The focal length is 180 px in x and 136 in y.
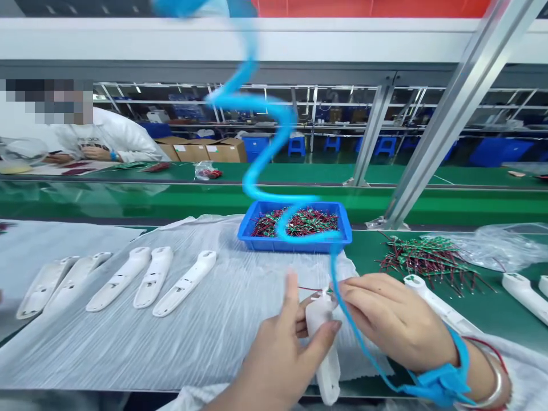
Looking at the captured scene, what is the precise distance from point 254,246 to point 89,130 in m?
1.36

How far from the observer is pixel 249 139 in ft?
11.01

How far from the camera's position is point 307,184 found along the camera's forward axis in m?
0.78

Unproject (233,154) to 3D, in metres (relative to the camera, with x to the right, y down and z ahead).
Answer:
(-0.452, -0.782, 2.127)

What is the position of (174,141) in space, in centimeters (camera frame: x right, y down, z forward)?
(-108.5, -94.3, 212.4)

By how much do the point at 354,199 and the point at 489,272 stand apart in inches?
21.69

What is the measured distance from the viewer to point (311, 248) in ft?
1.31

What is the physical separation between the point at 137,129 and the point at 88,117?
7.72 inches

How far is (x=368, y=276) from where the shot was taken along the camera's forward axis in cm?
17.8

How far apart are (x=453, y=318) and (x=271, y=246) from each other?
0.35 metres

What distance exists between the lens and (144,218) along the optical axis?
173.7cm

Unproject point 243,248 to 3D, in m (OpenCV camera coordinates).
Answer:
(-0.071, 0.135, 0.439)

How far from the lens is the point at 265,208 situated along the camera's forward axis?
528 millimetres

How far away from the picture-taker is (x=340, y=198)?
2.729ft

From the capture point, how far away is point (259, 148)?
3.42 m

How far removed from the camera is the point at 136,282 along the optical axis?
38.0 cm
